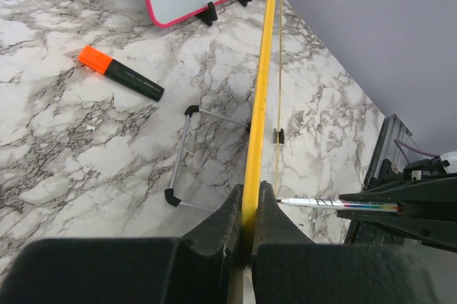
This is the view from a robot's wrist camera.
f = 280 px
**Question:** Going by the picture, should the orange cap near [95, 59] be shifted left or right to make it more off-centre?
**Answer:** left

**Question:** If the orange cap near [95, 59] got shoved toward the yellow strip near [252, 180], would it move to the right from the camera's view?
**Answer:** yes

**Question:** To focus on the yellow strip near [252, 180] instead of the orange cap near [95, 59], should a photographer set the lens farther or nearer?
**Answer:** nearer

**Question:** If something moved straight from the lens to each object at the same pace, which trip, to the orange cap near [95, 59] or the yellow strip near [252, 180], would be quicker?
**Answer:** the yellow strip

